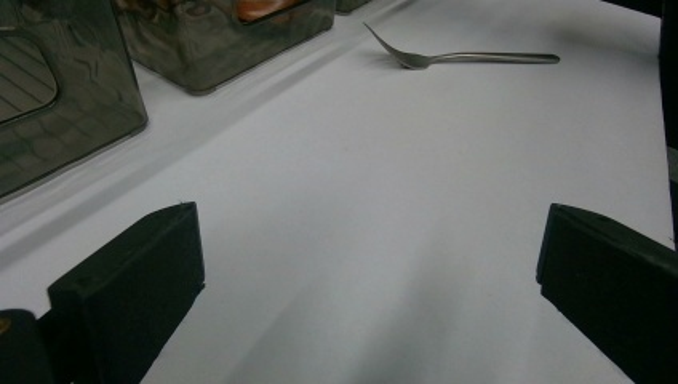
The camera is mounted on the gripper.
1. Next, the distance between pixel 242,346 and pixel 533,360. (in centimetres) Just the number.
11.0
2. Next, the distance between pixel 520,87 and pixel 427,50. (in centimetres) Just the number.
8.0
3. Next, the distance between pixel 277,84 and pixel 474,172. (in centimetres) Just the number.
13.7
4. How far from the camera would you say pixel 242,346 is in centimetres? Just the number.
12.2
